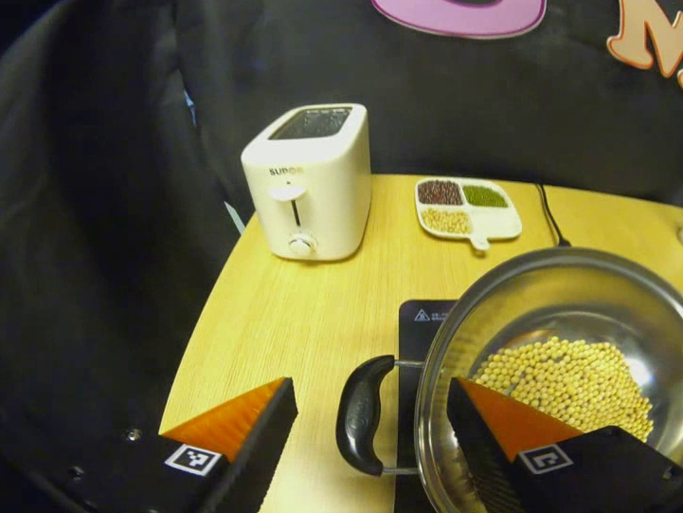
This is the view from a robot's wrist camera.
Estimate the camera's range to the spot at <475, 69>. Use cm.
33.7cm
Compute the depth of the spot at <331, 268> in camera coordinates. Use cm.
36.7cm
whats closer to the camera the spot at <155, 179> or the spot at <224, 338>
the spot at <224, 338>
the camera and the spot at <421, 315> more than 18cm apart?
yep
